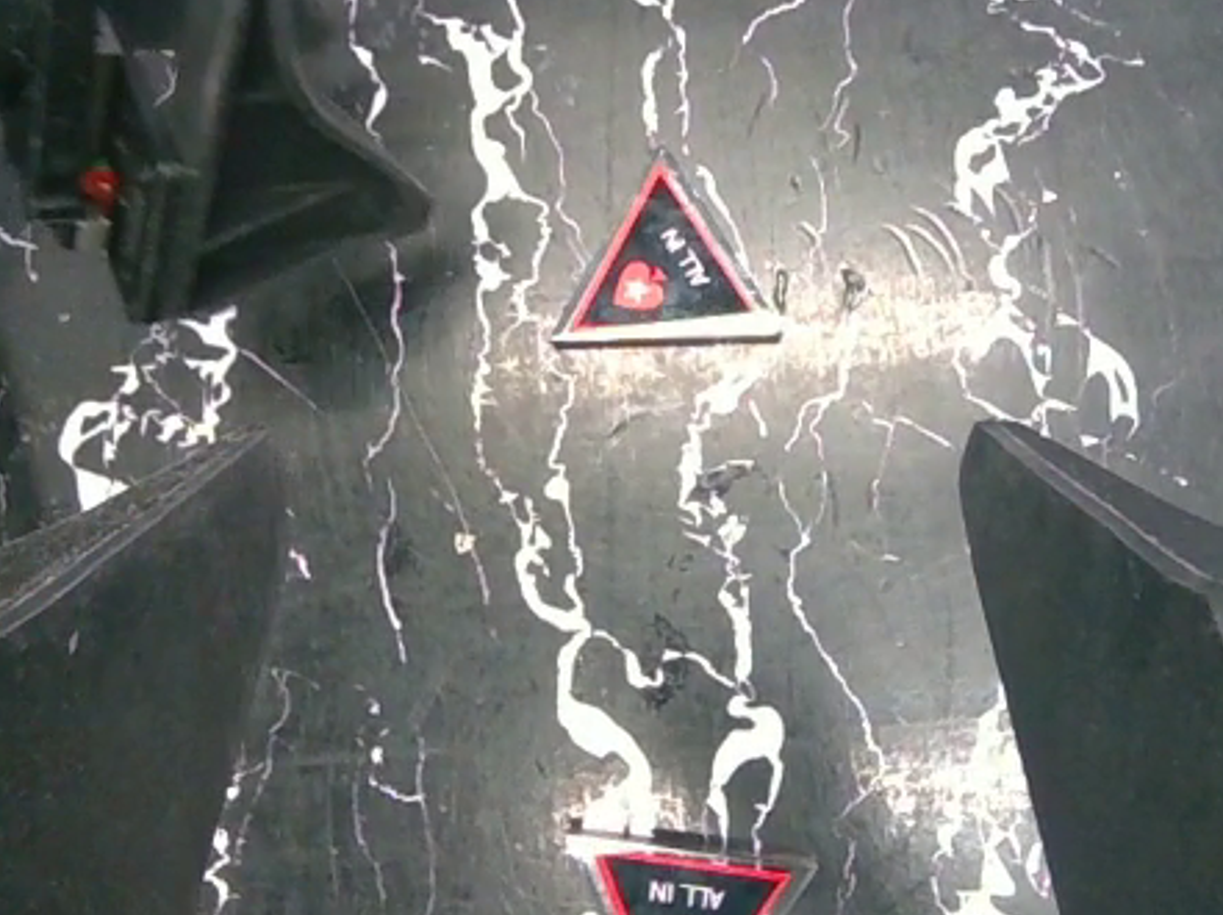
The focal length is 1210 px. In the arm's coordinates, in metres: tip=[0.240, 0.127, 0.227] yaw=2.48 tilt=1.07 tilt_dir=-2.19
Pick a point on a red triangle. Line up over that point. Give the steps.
Red triangle: pixel (664, 270)
Spot straight below the gripper: (687, 501)
Error right in the picture ≈ -0.006 m
Error up in the picture ≈ 0.069 m
Picture right, in the arm's axes = (cos(yaw), sin(yaw)) = (cos(2.48), sin(2.48)) = (-0.789, 0.614)
Picture up, in the arm's axes = (-sin(yaw), cos(yaw)) = (-0.614, -0.789)
Move = error right × picture right + error up × picture up = -0.006 × (-0.789, 0.614) + 0.069 × (-0.614, -0.789) = (-0.038, -0.058) m
New position = tip + move = (0.240, 0.127) + (-0.038, -0.058) = (0.202, 0.069) m
Distance to move = √((-0.038)² + (-0.058)²) = 0.069 m
Lined up already (within 0.02 m)? 0.069 ≥ 0.02, so no
